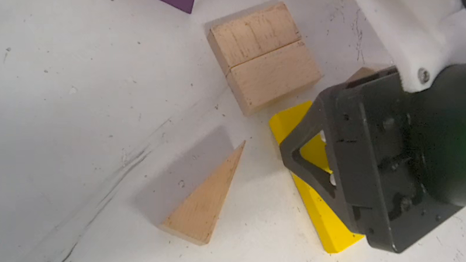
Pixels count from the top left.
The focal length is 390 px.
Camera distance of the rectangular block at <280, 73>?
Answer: It's roughly 25.9 centimetres from the lens.
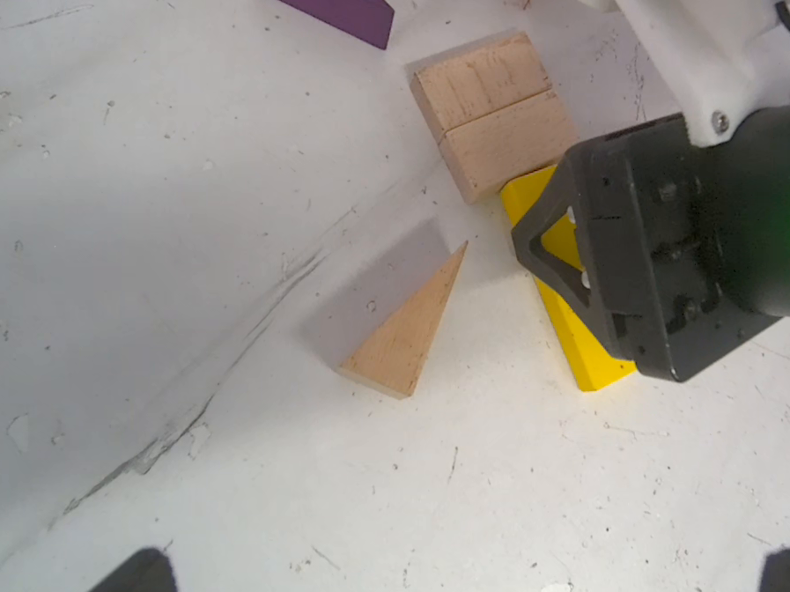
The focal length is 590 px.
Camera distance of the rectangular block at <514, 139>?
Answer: It's roughly 25.9 centimetres from the lens.
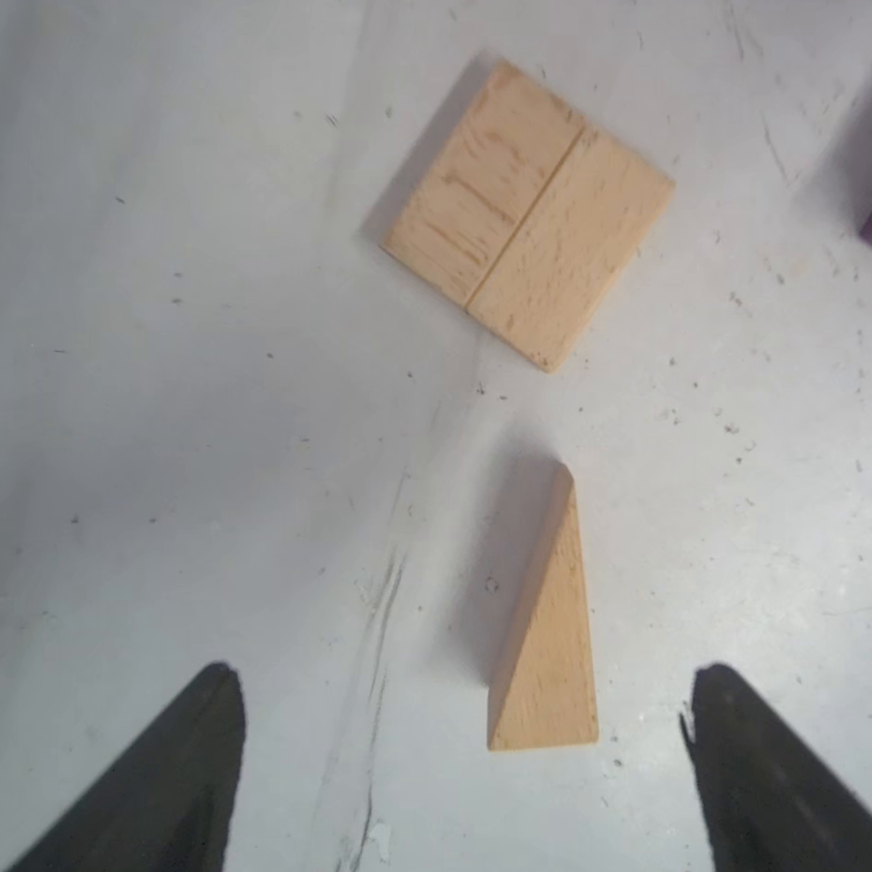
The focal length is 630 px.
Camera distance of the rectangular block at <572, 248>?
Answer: It's roughly 16.6 centimetres from the lens.
